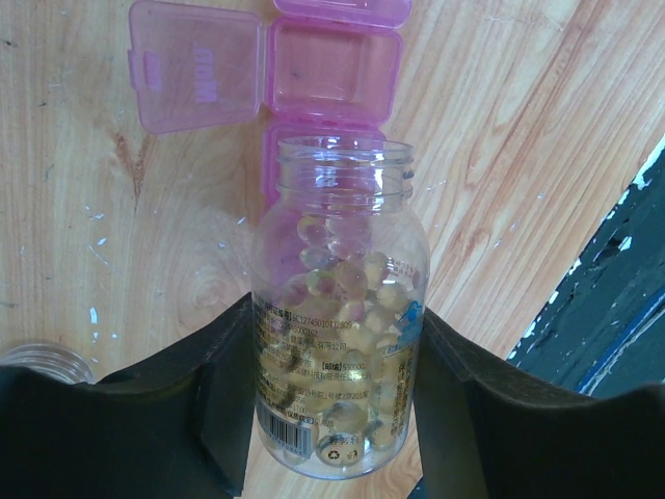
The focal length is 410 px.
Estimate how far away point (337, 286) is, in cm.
10.2
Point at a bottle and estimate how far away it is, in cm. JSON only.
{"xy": [340, 248], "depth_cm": 10.2}
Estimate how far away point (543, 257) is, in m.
0.195
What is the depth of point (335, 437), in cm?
11.2
